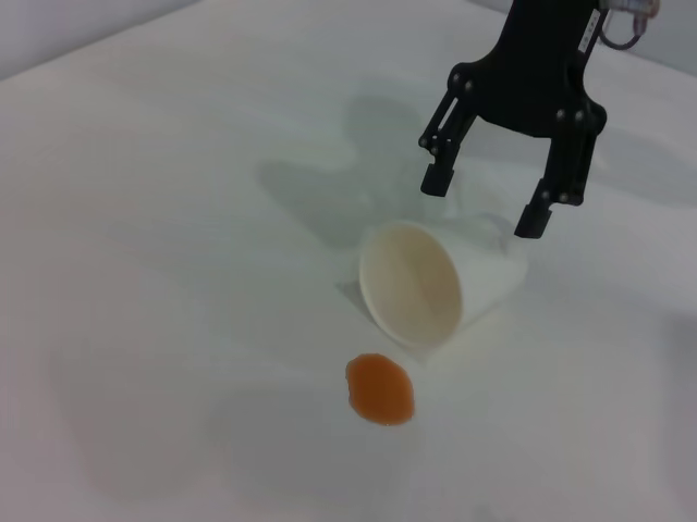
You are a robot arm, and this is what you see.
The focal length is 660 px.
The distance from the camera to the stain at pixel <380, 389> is 349mm.
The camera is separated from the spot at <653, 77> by 785mm.
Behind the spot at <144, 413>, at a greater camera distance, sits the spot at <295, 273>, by 95mm.
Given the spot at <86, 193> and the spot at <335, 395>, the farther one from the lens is the spot at <86, 193>.
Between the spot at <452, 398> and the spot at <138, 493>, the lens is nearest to the spot at <138, 493>.
